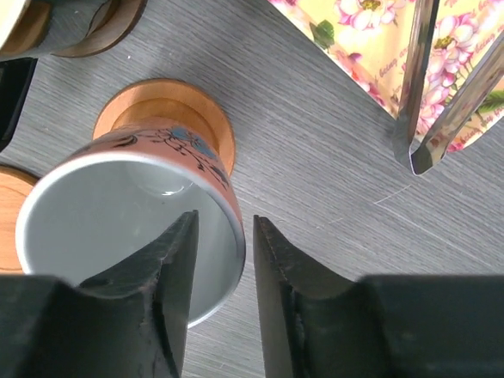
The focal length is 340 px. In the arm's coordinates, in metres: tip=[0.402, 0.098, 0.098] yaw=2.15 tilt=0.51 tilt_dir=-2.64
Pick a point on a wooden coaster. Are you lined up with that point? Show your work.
Wooden coaster: at (166, 99)
Going straight down, the gripper lands at: (223, 221)
Error right in the picture ≈ -0.033 m
Error up in the picture ≈ 0.043 m
Picture right, in the arm's axes = (cos(yaw), sin(yaw)) = (cos(2.15), sin(2.15)) = (-0.547, 0.837)
Picture up, in the arm's axes = (-sin(yaw), cos(yaw)) = (-0.837, -0.547)
Move = error right × picture right + error up × picture up = -0.033 × (-0.547, 0.837) + 0.043 × (-0.837, -0.547) = (-0.018, -0.051) m
New position = tip + move = (0.402, 0.098) + (-0.018, -0.051) = (0.384, 0.047) m
Length of the move = √((-0.018)² + (-0.051)²) = 0.054 m
Lined up (within 0.02 m)? 0.054 ≥ 0.02, so no
